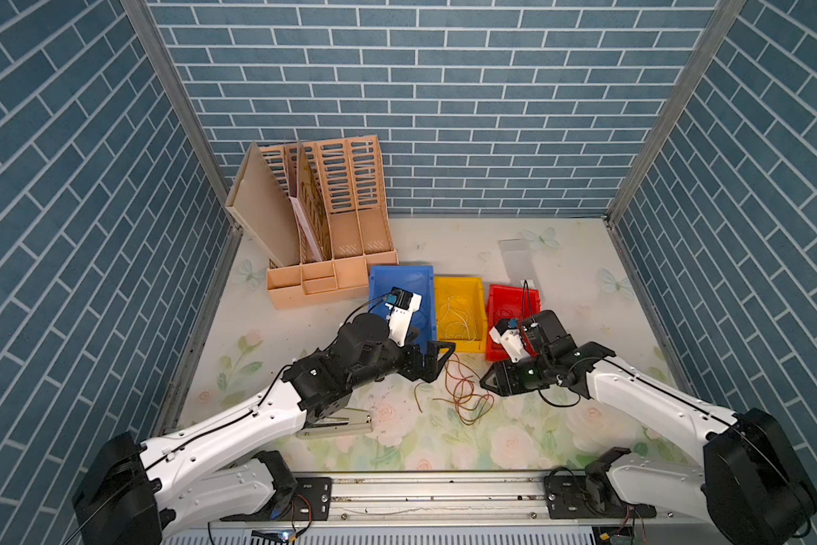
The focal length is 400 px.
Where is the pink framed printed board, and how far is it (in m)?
(306, 204), 0.906 m
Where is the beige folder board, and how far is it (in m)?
(257, 195), 0.990 m
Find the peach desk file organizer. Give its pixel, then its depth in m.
(346, 177), 1.119 m
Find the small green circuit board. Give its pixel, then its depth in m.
(625, 542), 0.717 m
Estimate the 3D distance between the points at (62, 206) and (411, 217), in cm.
84.5
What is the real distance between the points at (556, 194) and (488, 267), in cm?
32.6
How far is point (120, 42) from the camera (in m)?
0.782
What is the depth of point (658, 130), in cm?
101.8
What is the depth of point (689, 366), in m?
0.948
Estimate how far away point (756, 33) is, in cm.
76.3
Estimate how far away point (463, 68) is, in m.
0.913
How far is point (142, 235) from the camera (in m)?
0.837
